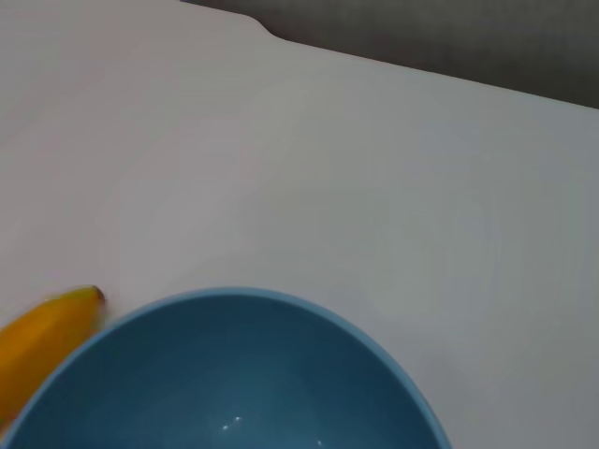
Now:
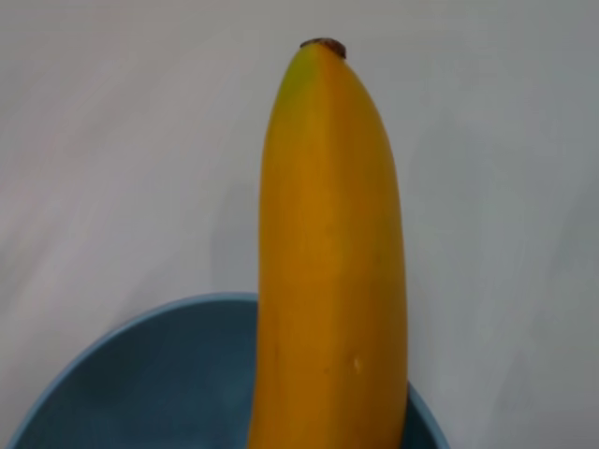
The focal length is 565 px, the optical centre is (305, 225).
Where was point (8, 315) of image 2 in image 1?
out of view
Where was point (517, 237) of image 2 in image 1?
[406, 342]
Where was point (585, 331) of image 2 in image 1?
[454, 420]
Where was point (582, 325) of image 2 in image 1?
[452, 415]
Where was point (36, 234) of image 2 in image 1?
out of view
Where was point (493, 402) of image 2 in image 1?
out of view
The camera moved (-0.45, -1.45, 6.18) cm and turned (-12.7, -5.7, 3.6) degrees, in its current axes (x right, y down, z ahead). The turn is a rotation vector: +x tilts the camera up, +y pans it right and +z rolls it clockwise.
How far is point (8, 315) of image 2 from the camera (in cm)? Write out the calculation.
Match in image 1: out of view, so can't triangulate
Depth ≈ 28.2 cm
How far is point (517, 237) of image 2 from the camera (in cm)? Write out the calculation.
Match in image 1: (406, 342)
Lens distortion: small
With the camera's turn undone = (406, 342) rotated by (12.7, 5.7, -3.6) degrees = (466, 208)
Disparity in x = 466 - 517 = -51 px
Pixels from centre = 466 - 305 = 161 px
Depth = (focal length * move right - pixels from centre * move ahead) / disparity = (565 * (-0.45) - 161 * 6.18) / (-51) = (-254.25 - 994.98) / (-51) = -1249.23 / (-51) = 24.5 cm
